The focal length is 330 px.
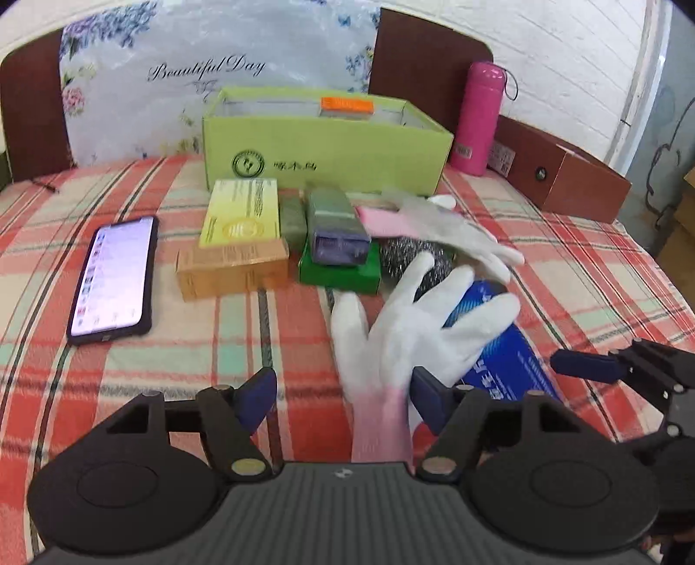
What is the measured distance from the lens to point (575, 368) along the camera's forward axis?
17.3 cm

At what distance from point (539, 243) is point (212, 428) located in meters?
0.433

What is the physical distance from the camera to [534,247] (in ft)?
1.184

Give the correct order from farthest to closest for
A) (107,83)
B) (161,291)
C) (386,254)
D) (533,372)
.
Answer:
(107,83)
(386,254)
(161,291)
(533,372)

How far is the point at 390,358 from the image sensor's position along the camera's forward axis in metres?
0.149

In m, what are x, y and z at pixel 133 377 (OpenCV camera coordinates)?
(-0.132, 0.053, 0.168)

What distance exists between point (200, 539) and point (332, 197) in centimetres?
27.5

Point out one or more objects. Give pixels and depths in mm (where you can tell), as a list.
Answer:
- pink cuff [381, 429]
- yellow box [241, 213]: 272 mm
- open light-green carton [326, 148]: 321 mm
- gold box [233, 270]: 216 mm
- phone [115, 278]: 213 mm
- dark box [337, 230]: 223 mm

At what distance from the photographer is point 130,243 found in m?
0.243

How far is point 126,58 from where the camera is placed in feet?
0.941

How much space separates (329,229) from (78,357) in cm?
20.4

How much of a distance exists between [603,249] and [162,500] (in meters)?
0.620

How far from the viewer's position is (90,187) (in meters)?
0.315

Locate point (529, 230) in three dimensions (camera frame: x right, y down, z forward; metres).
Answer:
(0.259, -0.089, 0.390)

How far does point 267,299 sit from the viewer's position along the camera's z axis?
0.233m

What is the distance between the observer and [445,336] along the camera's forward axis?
16.6 cm

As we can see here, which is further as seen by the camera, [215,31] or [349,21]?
[349,21]

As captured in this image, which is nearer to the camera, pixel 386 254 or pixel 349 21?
pixel 386 254
